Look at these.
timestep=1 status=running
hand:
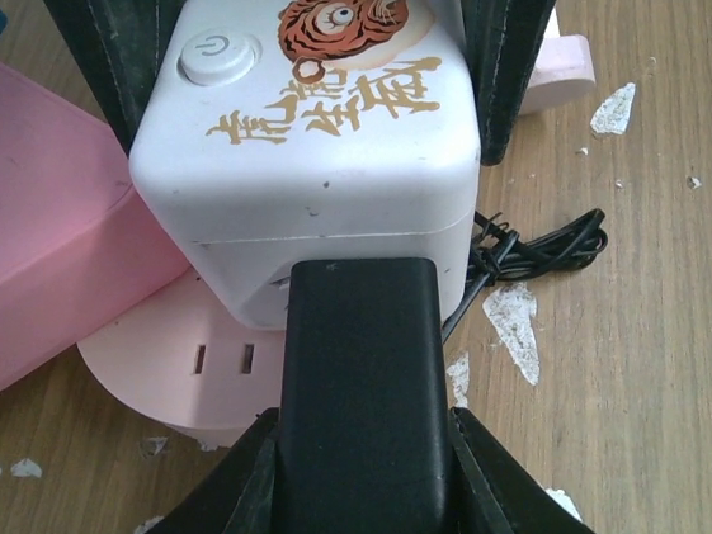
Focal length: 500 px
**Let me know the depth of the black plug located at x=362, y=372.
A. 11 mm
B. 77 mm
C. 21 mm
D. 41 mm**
B

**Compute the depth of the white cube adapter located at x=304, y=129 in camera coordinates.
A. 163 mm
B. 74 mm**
B

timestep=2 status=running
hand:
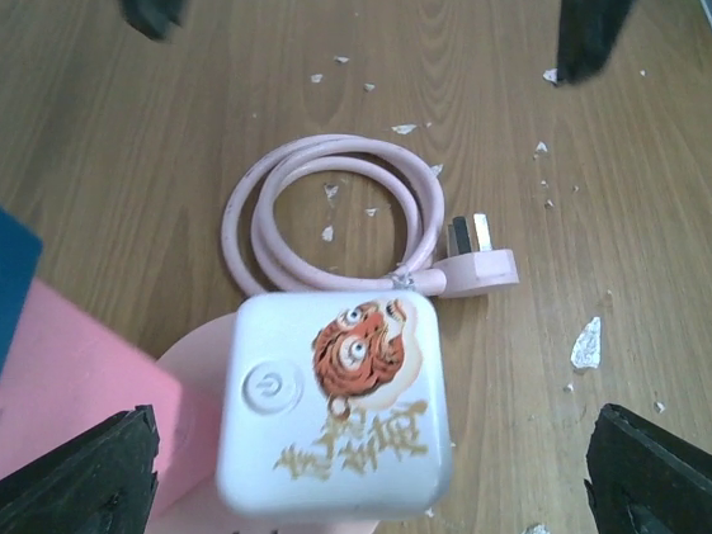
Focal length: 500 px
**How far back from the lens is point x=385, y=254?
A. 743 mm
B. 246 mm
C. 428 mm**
B

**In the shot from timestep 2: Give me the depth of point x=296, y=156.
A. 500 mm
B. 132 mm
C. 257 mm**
C

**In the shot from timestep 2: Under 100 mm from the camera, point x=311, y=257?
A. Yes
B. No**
B

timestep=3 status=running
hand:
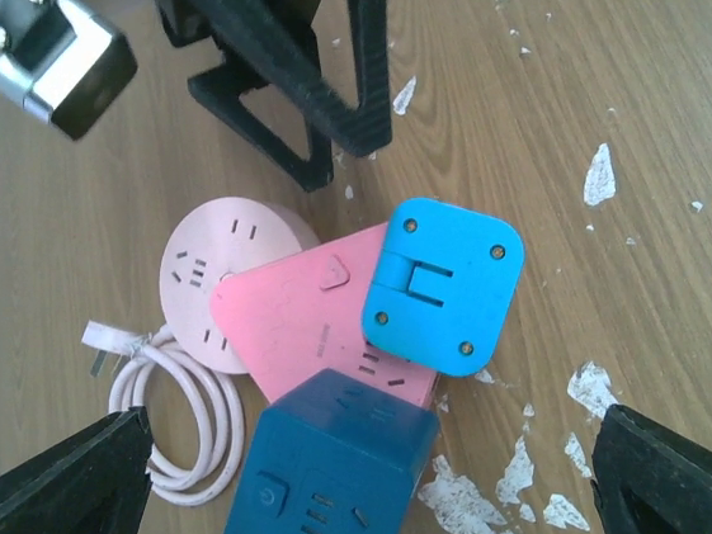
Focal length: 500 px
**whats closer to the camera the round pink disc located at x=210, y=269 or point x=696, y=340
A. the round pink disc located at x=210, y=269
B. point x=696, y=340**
B

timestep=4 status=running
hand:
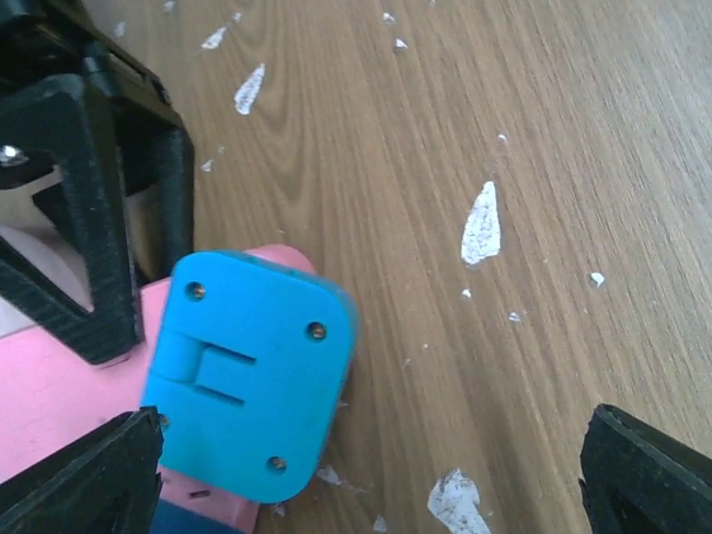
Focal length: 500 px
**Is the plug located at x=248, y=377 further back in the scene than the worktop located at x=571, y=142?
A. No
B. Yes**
A

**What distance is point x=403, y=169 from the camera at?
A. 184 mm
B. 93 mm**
A

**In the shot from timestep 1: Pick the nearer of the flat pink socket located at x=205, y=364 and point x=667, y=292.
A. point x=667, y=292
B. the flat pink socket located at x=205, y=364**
B

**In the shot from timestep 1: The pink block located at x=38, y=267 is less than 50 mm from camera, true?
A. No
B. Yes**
A

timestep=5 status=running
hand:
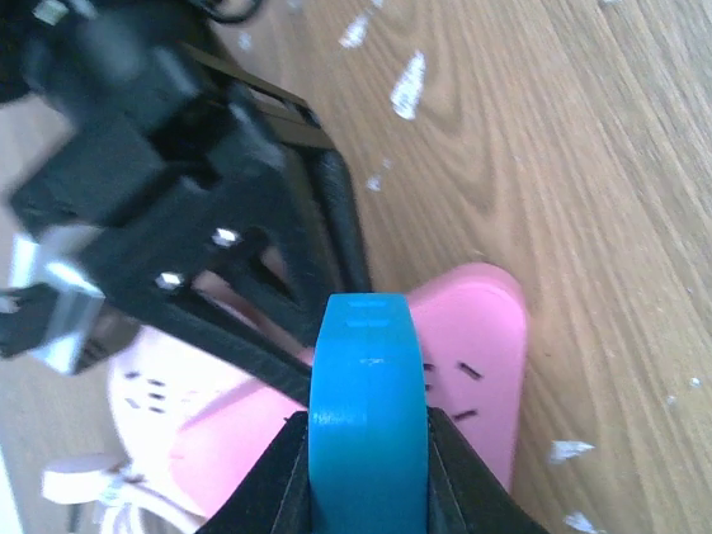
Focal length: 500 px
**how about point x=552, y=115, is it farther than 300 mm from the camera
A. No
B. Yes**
A

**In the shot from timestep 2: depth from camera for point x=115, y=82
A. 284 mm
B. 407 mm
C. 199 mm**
A

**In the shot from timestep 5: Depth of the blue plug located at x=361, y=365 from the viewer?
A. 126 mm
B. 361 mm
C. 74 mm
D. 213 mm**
C

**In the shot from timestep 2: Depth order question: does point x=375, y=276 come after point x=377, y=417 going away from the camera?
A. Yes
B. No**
A

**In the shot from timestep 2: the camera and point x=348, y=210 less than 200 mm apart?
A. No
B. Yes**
A

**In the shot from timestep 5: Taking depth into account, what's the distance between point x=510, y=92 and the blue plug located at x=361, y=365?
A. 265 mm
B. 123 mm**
B

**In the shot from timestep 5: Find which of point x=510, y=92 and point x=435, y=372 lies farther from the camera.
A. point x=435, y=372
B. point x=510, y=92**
B

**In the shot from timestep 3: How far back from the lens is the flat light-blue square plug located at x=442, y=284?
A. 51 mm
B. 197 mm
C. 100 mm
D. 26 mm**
B

